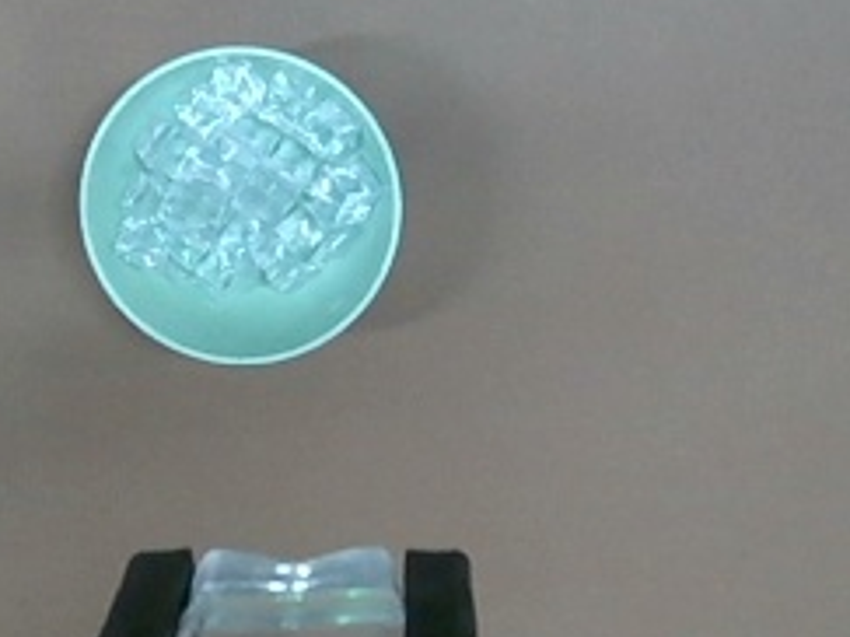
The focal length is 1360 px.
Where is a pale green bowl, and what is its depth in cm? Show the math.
Position in the image: (250, 327)
Endpoints: (82, 204), (400, 204)
Apparent size = 400 - 82 = 318 px
Actual size ≈ 13.4 cm
Distance = focal length × actual size / apparent size = 1360 × 13.4 / 318 = 57.3 cm
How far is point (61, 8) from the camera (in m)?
0.604
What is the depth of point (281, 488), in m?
0.627
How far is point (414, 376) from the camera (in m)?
0.620
